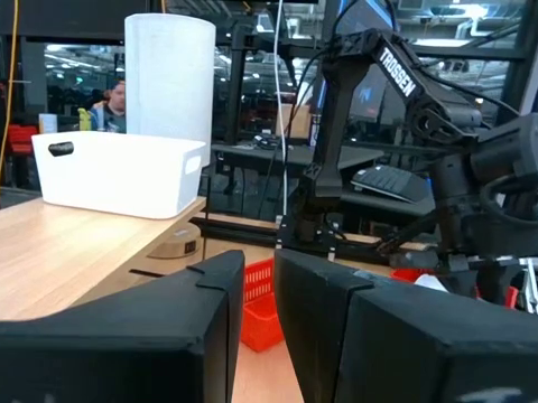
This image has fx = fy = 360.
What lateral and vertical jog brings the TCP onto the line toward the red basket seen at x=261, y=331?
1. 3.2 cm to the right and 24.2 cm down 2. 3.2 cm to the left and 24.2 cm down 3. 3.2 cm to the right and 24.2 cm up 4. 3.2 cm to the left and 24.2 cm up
1
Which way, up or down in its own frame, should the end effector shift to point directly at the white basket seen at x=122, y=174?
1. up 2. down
2
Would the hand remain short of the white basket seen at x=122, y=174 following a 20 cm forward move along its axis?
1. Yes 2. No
1
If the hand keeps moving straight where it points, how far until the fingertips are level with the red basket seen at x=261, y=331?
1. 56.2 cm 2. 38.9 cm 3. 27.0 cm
3
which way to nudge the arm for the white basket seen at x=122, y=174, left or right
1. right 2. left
2
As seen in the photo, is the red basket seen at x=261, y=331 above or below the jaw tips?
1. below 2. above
1
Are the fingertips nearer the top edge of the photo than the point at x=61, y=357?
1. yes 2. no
1
